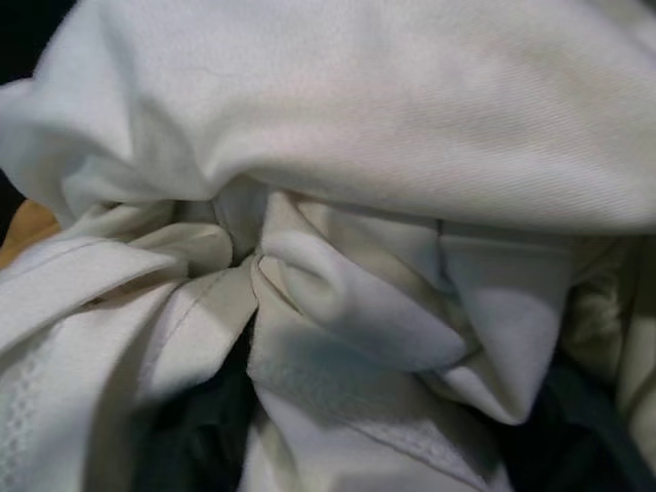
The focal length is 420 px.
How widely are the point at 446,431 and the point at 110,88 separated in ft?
0.27

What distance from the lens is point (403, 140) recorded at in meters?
0.05

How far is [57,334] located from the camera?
62mm

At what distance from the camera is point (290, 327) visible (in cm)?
6.8

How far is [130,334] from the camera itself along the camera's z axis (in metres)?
0.06

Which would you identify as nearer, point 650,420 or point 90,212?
point 650,420

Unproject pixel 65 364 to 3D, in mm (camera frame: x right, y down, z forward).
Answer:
(-38, 18, 60)

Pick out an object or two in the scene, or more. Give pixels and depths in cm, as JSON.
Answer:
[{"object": "white garment", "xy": [338, 205], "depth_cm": 6.0}]

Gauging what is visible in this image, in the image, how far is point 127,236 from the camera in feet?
0.27

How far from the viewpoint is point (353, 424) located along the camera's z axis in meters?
0.07

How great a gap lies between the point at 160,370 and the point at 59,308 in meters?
0.02

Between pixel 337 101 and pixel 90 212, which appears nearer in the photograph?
pixel 337 101

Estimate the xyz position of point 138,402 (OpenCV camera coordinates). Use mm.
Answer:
(-29, 25, 65)

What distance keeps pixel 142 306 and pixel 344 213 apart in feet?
0.12

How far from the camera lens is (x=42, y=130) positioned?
7.5 centimetres

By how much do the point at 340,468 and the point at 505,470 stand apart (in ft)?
0.10

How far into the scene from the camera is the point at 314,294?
0.06 metres
